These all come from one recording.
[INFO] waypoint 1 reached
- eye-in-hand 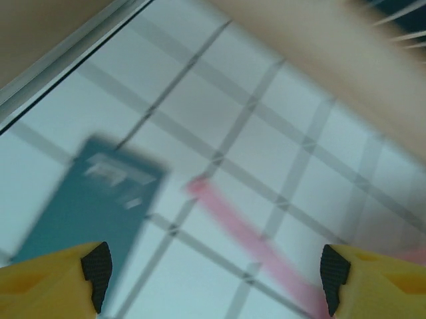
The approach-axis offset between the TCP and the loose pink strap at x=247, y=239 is 164 mm.
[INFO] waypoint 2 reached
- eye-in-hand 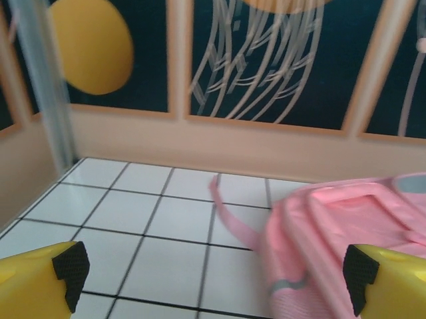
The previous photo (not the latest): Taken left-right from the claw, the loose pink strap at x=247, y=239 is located 39 mm to the right.
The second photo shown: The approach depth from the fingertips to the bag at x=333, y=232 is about 155 mm.
